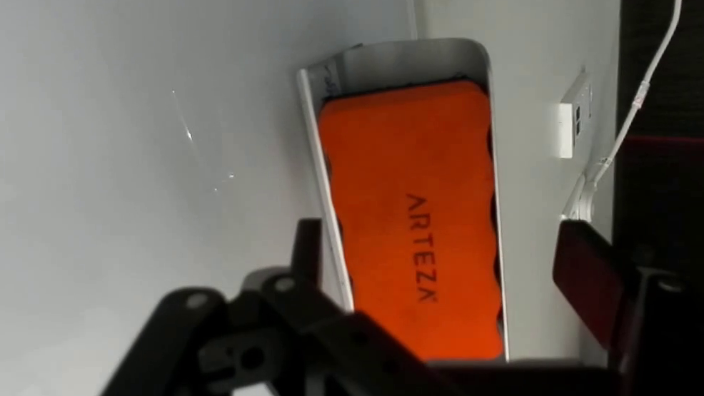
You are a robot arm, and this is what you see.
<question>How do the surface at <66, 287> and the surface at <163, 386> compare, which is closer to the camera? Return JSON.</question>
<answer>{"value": "surface at <163, 386>"}</answer>
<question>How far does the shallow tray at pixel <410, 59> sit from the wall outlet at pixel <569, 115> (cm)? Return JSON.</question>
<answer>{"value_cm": 47.6}</answer>
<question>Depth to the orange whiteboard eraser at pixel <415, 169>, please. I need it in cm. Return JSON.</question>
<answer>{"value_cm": 17.6}</answer>
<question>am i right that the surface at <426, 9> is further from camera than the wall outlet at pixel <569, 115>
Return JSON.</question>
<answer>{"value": false}</answer>
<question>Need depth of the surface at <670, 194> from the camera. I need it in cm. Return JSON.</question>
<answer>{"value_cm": 109.8}</answer>
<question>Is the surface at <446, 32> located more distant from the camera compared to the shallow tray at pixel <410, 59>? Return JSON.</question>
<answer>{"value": true}</answer>
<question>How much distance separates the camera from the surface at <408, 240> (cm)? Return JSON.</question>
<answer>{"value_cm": 18.7}</answer>
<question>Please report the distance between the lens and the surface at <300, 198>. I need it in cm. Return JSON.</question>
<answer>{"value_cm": 20.2}</answer>
